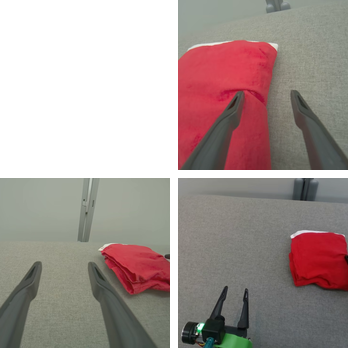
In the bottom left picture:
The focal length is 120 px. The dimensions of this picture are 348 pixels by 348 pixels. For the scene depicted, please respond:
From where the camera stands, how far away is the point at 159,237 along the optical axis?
0.912m

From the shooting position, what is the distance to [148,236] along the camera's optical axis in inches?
35.00

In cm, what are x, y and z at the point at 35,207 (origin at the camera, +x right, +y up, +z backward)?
(-28.8, 33.4, -63.1)

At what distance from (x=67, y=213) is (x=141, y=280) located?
59.6 cm

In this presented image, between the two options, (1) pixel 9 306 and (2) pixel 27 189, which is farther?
(2) pixel 27 189

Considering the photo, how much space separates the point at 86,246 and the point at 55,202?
39.2 cm

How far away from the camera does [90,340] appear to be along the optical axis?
0.184 metres

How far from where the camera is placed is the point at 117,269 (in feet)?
0.888

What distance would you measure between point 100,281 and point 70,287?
0.577 feet

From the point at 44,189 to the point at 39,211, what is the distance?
0.126 metres

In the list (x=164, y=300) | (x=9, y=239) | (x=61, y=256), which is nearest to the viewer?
(x=164, y=300)

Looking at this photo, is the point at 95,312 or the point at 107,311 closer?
the point at 107,311

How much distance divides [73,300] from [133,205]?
2.388 ft

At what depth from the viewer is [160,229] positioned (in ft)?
2.854

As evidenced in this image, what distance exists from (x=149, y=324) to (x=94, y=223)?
0.640 meters

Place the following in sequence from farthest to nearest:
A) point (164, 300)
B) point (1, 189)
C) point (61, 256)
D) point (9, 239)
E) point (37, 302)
point (9, 239)
point (1, 189)
point (61, 256)
point (164, 300)
point (37, 302)

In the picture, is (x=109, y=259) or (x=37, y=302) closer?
(x=37, y=302)

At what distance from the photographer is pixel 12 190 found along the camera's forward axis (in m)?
0.552

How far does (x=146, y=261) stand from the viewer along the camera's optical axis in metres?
0.295

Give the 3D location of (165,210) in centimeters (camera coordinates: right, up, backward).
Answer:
(50.3, 33.2, -80.0)

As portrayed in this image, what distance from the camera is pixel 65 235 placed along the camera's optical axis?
768 mm

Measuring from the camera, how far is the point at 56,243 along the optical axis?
451mm

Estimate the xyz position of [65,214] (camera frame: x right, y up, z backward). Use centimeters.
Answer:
(-11.7, 29.8, -69.2)
